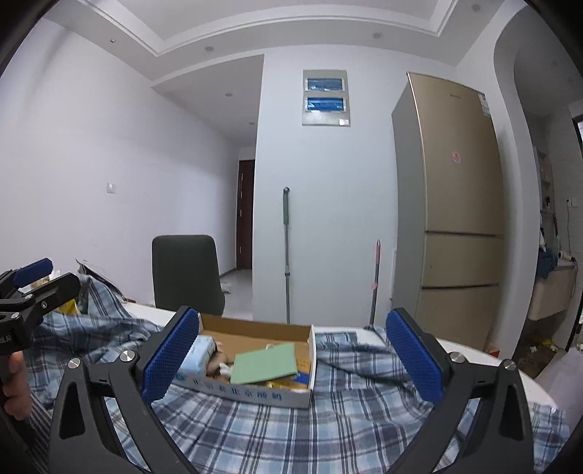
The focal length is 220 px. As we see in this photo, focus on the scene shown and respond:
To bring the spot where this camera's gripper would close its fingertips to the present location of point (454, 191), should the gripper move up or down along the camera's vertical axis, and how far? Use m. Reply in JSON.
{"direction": "up", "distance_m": 0.270}

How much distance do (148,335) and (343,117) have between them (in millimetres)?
1569

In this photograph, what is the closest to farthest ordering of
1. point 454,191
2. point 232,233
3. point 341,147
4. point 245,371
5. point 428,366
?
point 428,366 < point 245,371 < point 454,191 < point 341,147 < point 232,233

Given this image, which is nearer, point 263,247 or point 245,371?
point 245,371

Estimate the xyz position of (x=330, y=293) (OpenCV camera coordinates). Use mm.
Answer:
(266, 328, 1438)

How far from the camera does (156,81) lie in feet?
5.088

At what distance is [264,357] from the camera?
301 millimetres

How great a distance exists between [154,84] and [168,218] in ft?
5.120

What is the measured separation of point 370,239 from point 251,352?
3.981ft

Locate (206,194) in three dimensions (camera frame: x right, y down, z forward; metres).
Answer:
(-1.263, -0.747, 3.170)

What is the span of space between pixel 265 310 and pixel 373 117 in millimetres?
1553

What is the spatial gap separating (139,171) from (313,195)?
171.1cm

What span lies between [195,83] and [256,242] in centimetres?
185.6

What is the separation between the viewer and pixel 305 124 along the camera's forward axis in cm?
138.1

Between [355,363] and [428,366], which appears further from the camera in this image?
[355,363]

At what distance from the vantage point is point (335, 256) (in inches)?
55.78

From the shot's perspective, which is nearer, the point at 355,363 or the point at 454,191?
the point at 355,363

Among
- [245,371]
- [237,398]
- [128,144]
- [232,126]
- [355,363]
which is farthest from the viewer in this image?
[232,126]

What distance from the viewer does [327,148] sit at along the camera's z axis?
1.374m

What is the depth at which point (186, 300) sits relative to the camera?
3.624ft

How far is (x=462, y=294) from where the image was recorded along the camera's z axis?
823 mm

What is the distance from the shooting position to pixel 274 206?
1463mm

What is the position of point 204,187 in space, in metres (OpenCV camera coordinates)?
(-1.274, -0.832, 3.092)

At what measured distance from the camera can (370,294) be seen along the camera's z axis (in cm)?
139.5

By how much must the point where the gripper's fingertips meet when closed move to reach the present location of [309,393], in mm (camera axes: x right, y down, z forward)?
(23, 150, 105)

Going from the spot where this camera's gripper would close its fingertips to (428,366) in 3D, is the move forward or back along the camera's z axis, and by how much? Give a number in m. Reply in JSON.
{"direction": "back", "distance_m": 0.066}

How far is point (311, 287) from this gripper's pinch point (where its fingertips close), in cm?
135.8
